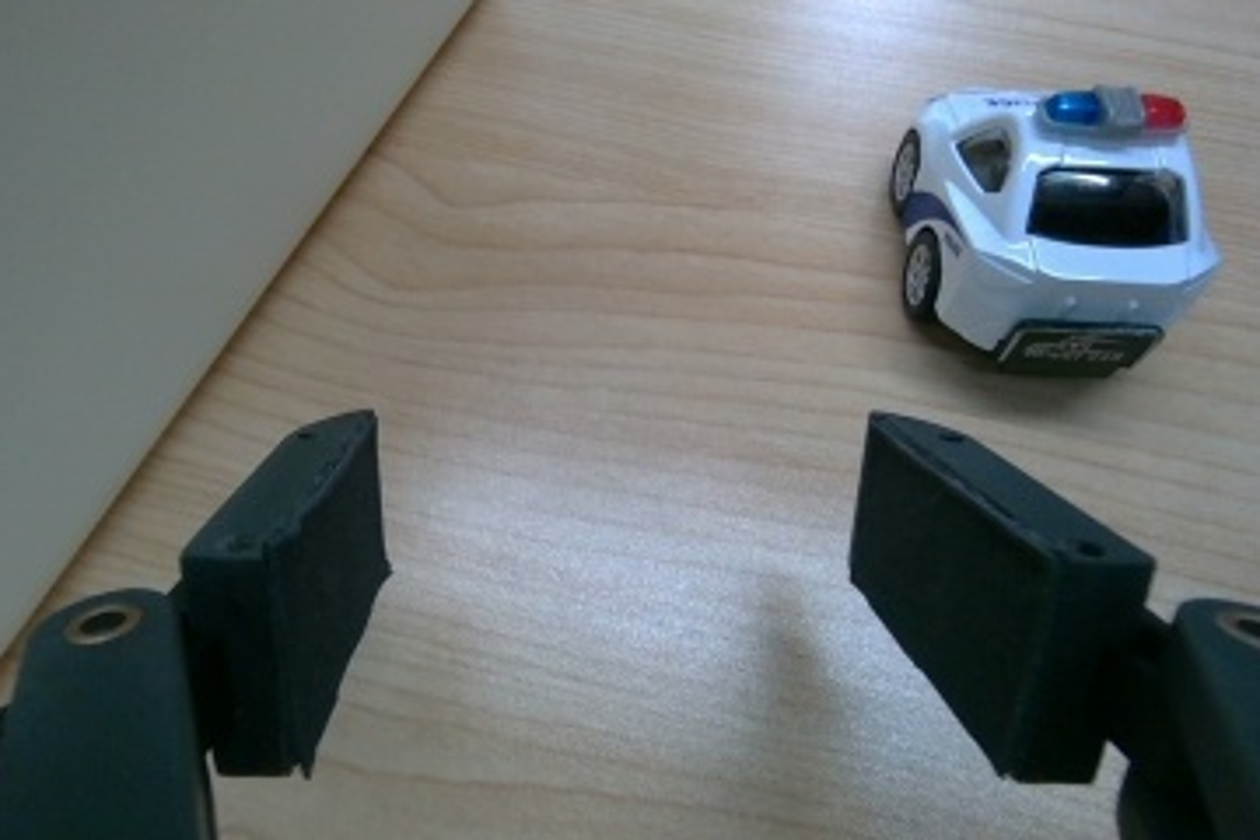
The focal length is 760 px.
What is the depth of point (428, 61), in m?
0.189
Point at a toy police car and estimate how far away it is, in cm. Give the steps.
Location: (1044, 194)
Endpoints: (1050, 97), (1057, 373)
Span in the image = sqrt((1057 - 1050)**2 + (373 - 97)**2) = 276 px
True span ~ 4.5 cm
Depth = focal length * true span / span in the image = 760 * 4.5 / 276 = 12.4 cm
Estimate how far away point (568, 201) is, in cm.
16.7
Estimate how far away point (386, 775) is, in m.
0.112
